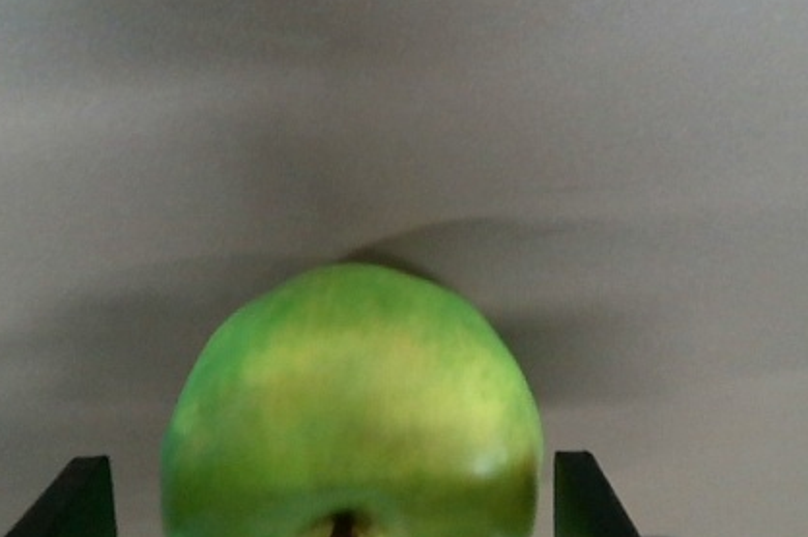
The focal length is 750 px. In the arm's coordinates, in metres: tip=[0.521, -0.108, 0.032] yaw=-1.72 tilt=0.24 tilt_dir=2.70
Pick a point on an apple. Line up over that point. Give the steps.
Apple: at (350, 454)
Going straight down, the gripper lands at: (334, 468)
Error right in the image ≈ 0.006 m
Error up in the image ≈ 0.021 m
Image right, in the arm's axes = (cos(yaw), sin(yaw)) = (cos(-1.72), sin(-1.72)) = (-0.149, -0.989)
Image up, in the arm's axes = (-sin(yaw), cos(yaw)) = (0.989, -0.149)
Move = error right × image right + error up × image up = 0.006 × (-0.149, -0.989) + 0.021 × (0.989, -0.149) = (0.020, -0.009) m
New position = tip + move = (0.521, -0.108) + (0.020, -0.009) = (0.541, -0.117) m
Length of the move = √(0.020² + (-0.009)²) = 0.022 m
Lined up before moving (within 0.02 m)? 0.022 ≥ 0.02, so no
